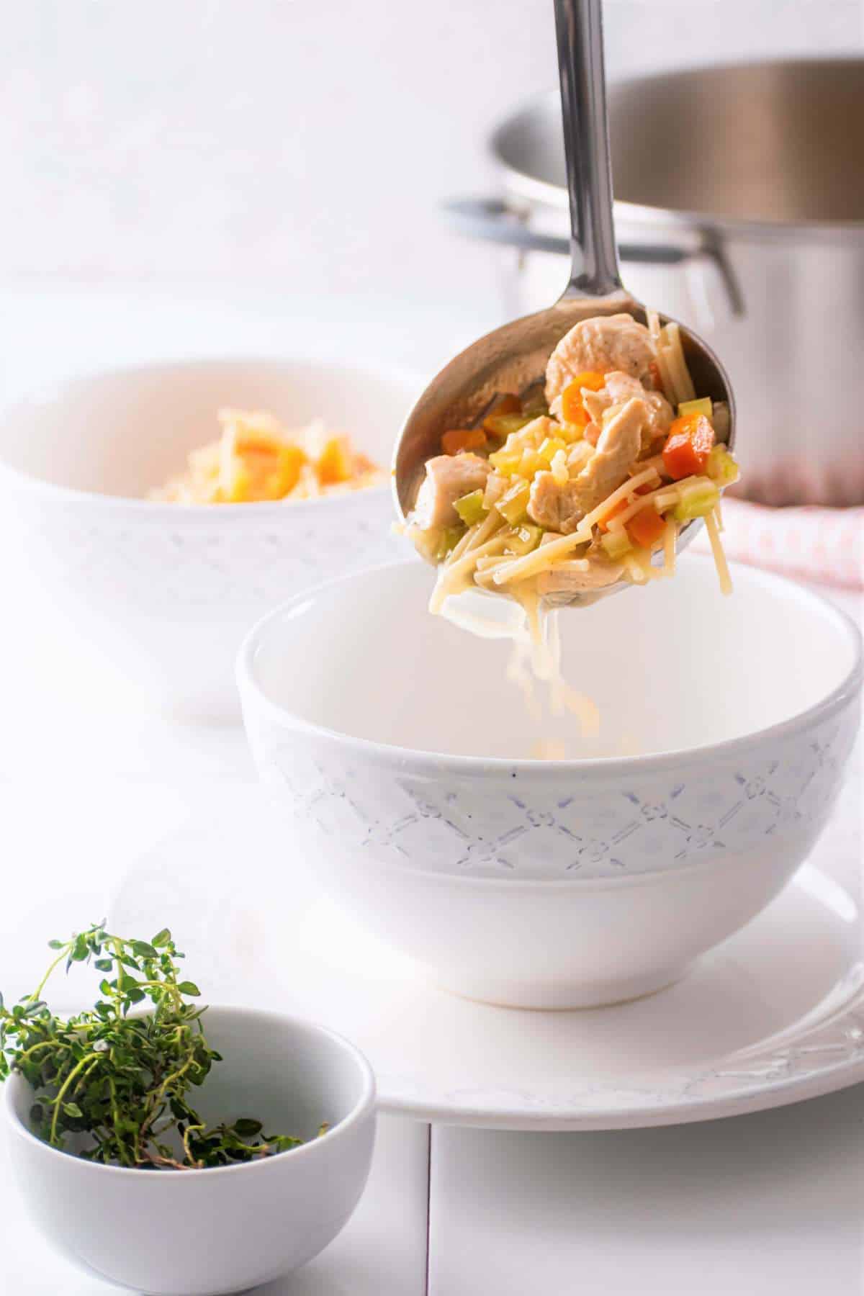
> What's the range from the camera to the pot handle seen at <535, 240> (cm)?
85.3 centimetres.
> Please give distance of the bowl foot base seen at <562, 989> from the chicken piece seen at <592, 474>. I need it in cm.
12.9 centimetres.
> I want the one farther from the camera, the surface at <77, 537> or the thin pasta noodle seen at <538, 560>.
The surface at <77, 537>.
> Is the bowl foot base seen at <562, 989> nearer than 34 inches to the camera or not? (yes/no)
Yes.
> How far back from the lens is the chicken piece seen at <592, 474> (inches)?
25.2 inches.
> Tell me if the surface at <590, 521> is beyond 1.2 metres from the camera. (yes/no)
No.
